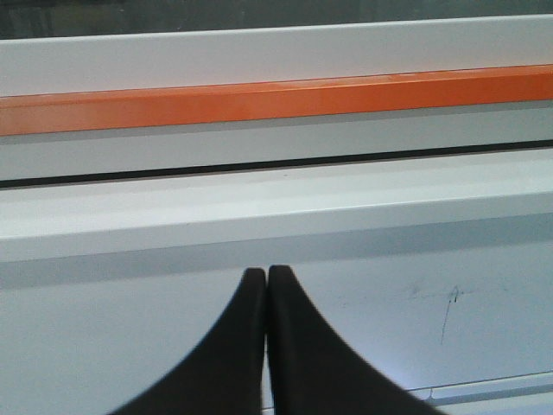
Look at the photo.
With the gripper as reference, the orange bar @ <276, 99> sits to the right.
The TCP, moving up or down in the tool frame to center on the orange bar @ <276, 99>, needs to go 2.0 centimetres up.
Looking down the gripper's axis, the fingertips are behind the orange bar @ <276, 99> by 20.1 centimetres.
